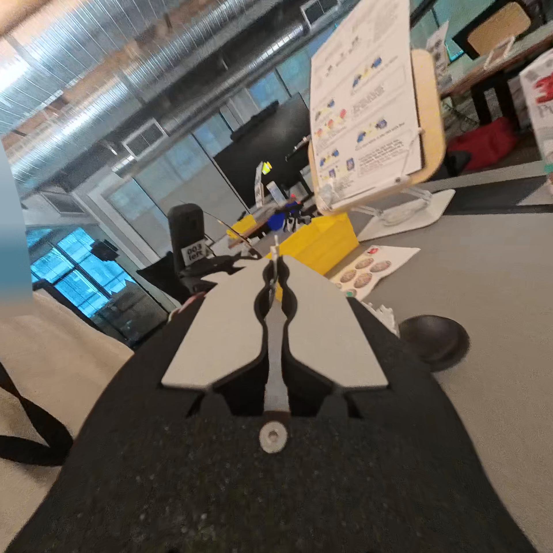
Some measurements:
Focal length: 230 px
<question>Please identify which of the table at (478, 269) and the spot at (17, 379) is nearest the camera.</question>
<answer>The spot at (17, 379)</answer>
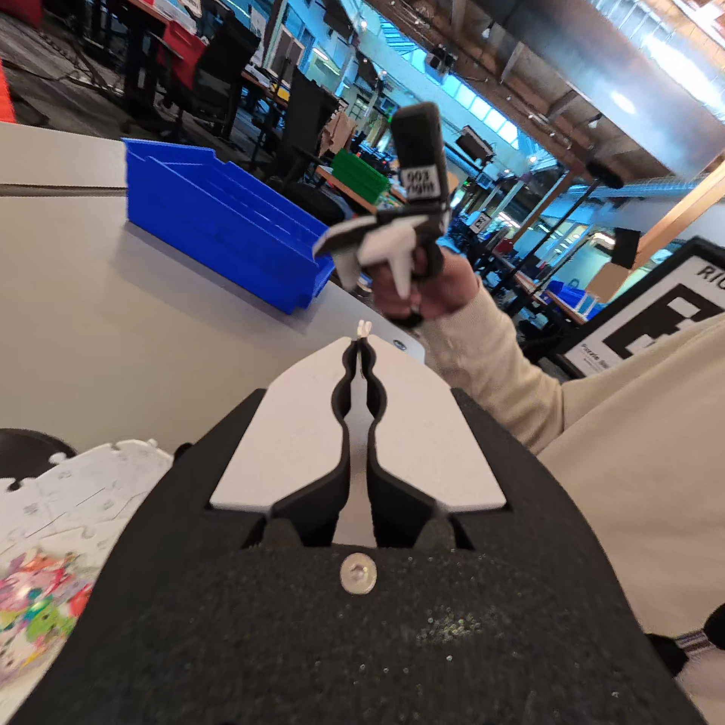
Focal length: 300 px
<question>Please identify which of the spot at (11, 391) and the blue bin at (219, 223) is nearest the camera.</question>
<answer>The spot at (11, 391)</answer>
